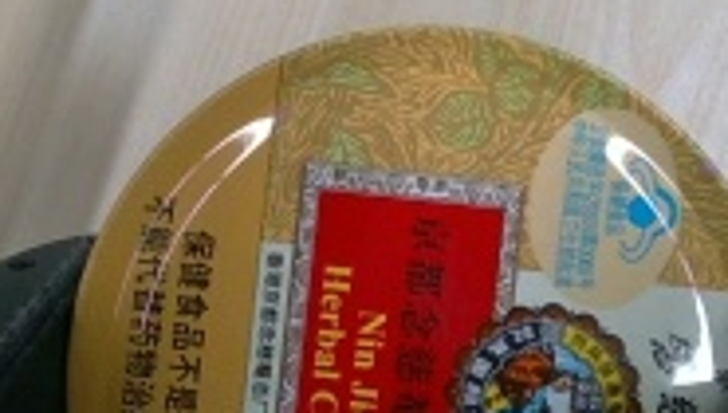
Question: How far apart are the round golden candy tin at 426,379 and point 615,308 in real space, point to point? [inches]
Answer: Around 0.7 in

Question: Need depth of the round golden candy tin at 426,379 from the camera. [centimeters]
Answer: Around 7.8 cm

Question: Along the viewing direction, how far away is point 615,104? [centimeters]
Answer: Around 8.1 cm

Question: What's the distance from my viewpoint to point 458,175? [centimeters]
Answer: Around 8.0 cm

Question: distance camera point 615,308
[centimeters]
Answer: Around 7.9 cm

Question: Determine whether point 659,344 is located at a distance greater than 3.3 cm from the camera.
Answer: Yes

